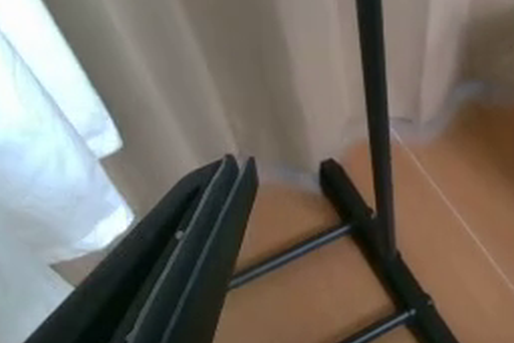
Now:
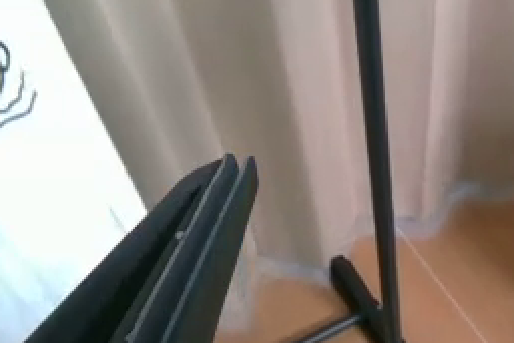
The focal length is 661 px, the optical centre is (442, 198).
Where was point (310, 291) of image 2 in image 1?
[297, 198]
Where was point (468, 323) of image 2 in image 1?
[470, 235]
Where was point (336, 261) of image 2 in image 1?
[325, 166]
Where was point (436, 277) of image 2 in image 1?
[435, 185]
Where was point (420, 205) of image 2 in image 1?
[419, 105]
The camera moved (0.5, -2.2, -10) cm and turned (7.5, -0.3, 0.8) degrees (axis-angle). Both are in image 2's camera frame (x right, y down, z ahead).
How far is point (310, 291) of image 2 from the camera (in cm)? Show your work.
In image 1: (297, 198)
Lens distortion: small
Corrected for the turn = (297, 198) rotated by (-7.5, 0.3, -0.8) degrees = (300, 287)
Shift in x = 300 - 310 = -10 px
Pixels from centre = 300 - 442 = -142 px
Depth = (focal length * move right - pixels from centre * move ahead) / shift = (661 * 0.5 - (-142) * (-10)) / (-10) = (330.5 - 1420) / (-10) = -1089.5 / (-10) = 109.0 cm
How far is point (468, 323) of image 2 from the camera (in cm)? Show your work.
In image 1: (470, 235)
Lens distortion: small
Corrected for the turn = (470, 235) rotated by (-7.5, 0.3, -0.8) degrees = (475, 323)
Shift in x = 475 - 468 = 7 px, too small to triangulate
Depth by eye ≈ 106.4 cm
